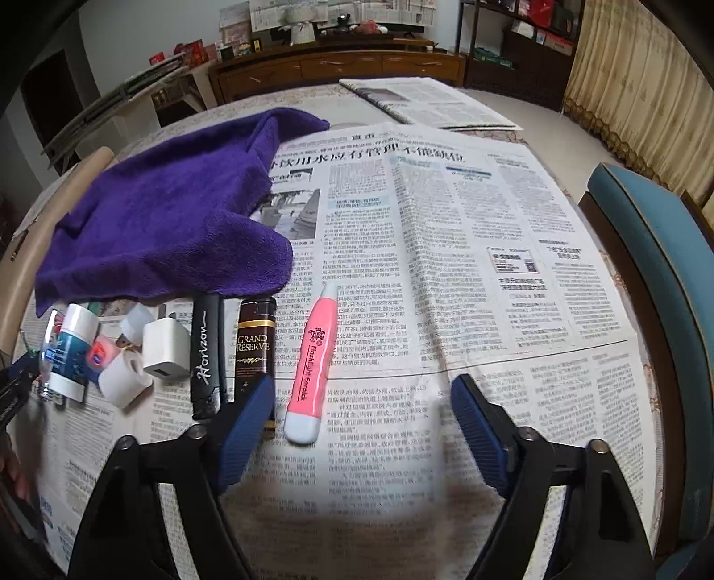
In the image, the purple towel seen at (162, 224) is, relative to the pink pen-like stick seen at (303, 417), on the left.
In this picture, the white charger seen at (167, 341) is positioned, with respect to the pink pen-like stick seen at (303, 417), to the left.
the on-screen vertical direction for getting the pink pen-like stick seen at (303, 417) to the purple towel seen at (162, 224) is up
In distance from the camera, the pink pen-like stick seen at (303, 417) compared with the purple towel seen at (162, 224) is closer.
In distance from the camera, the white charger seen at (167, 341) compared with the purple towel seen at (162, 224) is closer.
